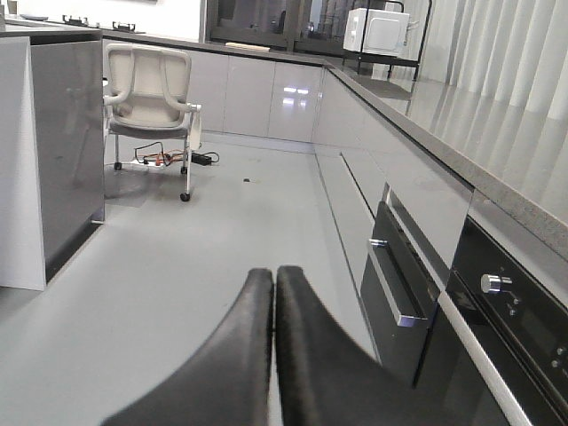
1. does pixel (179, 266) exceed 0.9 meters in distance from the camera
yep
2. How far away from the viewer does pixel (92, 333) sit?
1.41 meters
3. Okay, pixel (64, 256) versus pixel (131, 202): which one's closer to the camera?
pixel (64, 256)
